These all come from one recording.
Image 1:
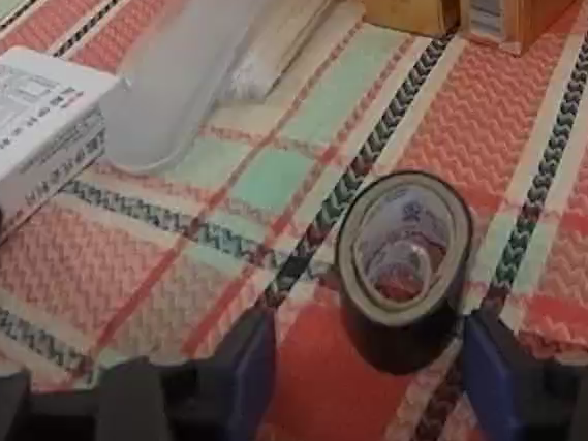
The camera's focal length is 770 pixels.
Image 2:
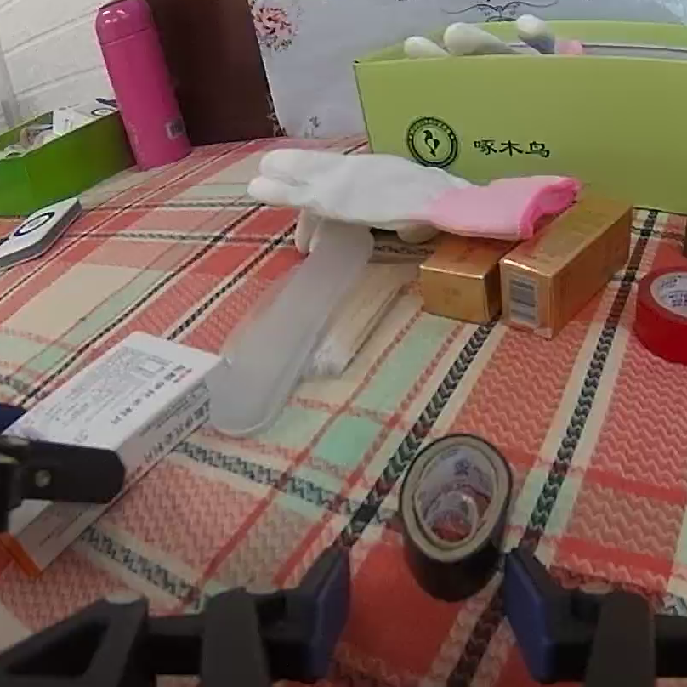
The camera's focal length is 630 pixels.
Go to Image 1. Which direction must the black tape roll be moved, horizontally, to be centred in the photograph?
left

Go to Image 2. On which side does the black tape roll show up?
right

